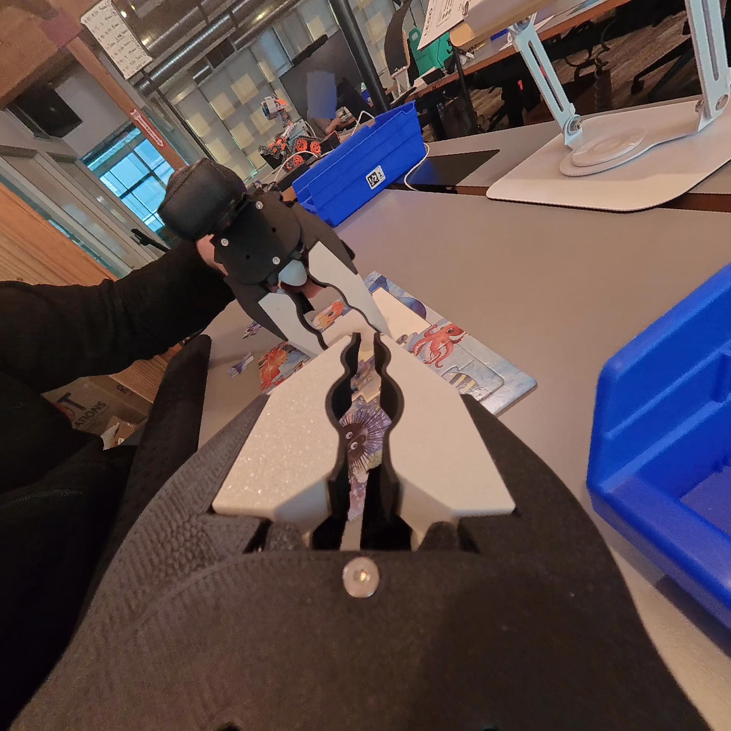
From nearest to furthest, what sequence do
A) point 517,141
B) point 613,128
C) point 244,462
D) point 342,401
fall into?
point 244,462, point 342,401, point 613,128, point 517,141

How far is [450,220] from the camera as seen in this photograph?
42.5 cm

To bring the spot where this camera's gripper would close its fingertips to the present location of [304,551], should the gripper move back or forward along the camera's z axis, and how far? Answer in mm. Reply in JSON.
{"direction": "back", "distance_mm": 99}

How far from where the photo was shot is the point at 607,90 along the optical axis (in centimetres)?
145.9

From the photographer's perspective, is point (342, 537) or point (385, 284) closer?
point (342, 537)

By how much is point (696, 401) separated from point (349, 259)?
21.9 cm

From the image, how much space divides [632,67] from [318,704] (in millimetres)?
3662

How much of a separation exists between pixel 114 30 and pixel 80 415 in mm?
2682

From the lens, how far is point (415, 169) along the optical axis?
67.8cm

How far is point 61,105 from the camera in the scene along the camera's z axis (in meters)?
4.420

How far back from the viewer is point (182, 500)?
6.4 cm

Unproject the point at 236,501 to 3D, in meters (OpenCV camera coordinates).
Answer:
(-0.027, 0.029, 0.064)

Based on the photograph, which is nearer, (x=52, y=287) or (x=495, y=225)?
(x=495, y=225)

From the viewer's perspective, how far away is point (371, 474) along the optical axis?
0.735 ft

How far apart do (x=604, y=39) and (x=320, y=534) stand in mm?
2082

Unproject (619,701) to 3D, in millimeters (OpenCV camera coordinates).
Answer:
(32, 42, 38)

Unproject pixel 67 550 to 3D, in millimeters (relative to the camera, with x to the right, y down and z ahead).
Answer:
(-275, 171, 283)

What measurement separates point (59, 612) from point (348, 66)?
573.0 centimetres

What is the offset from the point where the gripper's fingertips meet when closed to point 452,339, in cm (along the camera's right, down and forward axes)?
(7.7, -0.8, 12.0)

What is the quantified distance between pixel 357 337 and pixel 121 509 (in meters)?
0.372

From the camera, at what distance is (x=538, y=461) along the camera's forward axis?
7.4cm

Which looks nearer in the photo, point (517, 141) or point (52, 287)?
point (52, 287)

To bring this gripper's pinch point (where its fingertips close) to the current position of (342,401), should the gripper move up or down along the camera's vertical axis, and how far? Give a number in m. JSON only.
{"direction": "down", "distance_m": 0.027}

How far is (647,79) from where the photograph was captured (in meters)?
2.014

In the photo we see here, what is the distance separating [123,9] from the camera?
3.790 meters

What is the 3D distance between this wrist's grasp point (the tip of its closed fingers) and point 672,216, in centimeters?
26.9

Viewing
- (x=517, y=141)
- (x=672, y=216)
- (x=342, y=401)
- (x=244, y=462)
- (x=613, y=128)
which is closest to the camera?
(x=244, y=462)
